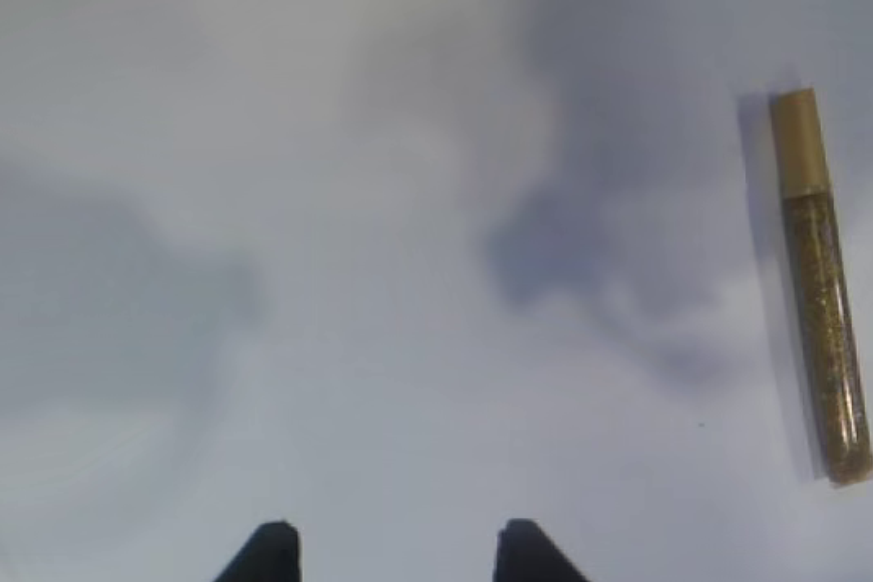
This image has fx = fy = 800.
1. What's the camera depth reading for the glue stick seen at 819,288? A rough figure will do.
10in
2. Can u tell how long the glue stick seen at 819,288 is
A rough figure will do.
5in
